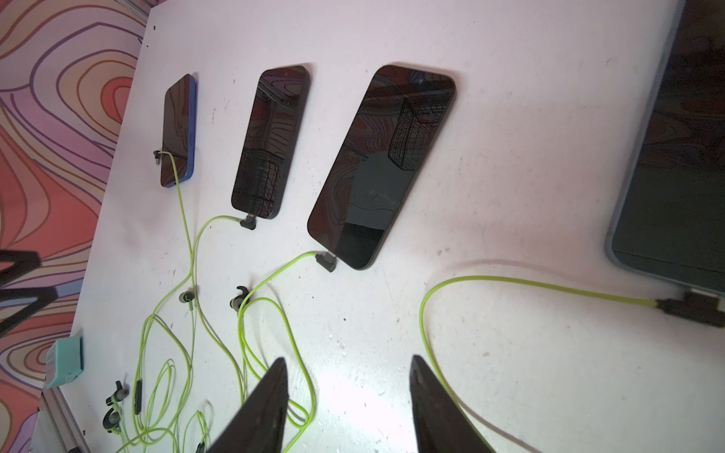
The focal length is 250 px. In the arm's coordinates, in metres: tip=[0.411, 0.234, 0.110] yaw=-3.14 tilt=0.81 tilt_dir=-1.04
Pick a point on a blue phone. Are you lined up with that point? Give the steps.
Blue phone: pixel (179, 102)
Going straight down, the gripper lands at: (416, 331)
Gap right in the image ≈ -0.331 m
Gap up in the image ≈ 0.272 m
Image right, in the arm's axes = (cos(yaw), sin(yaw)) = (cos(-3.14), sin(-3.14)) = (-1.000, -0.002)
Image up, in the arm's axes = (-sin(yaw), cos(yaw)) = (0.002, -1.000)
Move = gap right × image right + gap up × image up = -0.331 × (-1.000, -0.002) + 0.272 × (0.002, -1.000) = (0.332, -0.271) m
Target = tip + move = (0.411, 0.234) + (0.332, -0.271) = (0.743, -0.037) m
Distance to move = √(0.332² + (-0.271)²) = 0.429 m
Lined up (within 0.02 m)? 0.429 ≥ 0.02, so no
